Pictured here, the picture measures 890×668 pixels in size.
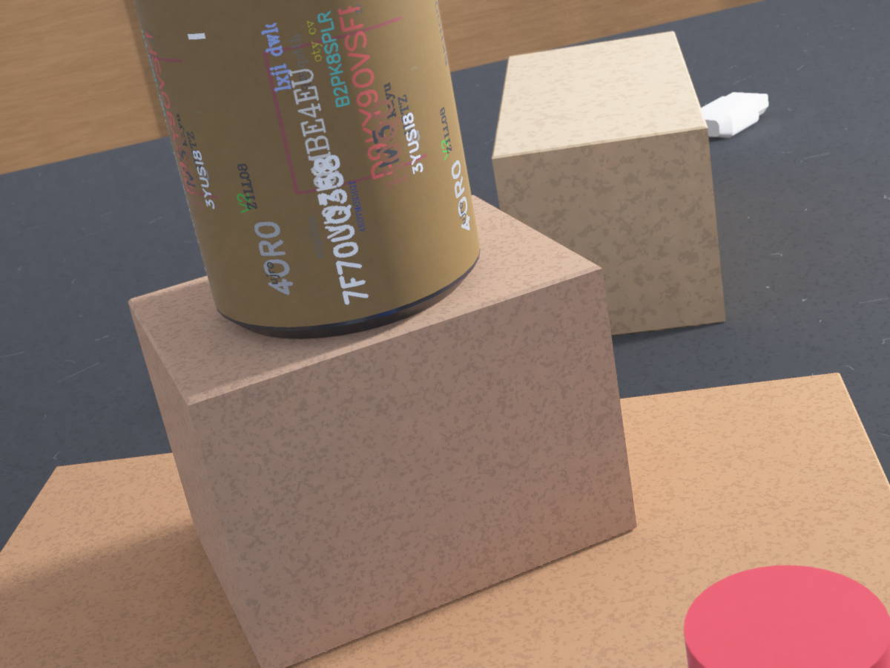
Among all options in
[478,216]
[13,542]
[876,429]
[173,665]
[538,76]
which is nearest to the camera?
[173,665]

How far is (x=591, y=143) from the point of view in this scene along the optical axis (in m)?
0.52

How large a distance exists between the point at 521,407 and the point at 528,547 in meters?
0.04

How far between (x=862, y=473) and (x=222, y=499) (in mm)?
168

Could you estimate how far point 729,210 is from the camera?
65.8cm

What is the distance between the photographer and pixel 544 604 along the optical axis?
1.037 ft

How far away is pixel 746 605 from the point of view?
0.20 m

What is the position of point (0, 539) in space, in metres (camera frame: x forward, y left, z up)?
(0.483, 0.164, -0.075)

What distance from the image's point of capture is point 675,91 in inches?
22.05

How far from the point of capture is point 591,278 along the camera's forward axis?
30.8cm

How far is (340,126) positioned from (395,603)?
11.6cm

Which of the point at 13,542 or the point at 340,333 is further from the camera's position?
the point at 13,542

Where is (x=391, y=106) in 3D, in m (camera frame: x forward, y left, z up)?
(0.278, 0.011, 0.048)

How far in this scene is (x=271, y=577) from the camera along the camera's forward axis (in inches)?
11.84

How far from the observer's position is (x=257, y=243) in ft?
0.94

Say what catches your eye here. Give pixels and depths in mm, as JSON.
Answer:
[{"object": "plug", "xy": [733, 113], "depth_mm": 758}]

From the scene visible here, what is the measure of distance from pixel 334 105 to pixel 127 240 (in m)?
0.54

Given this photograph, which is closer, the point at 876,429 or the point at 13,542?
the point at 13,542
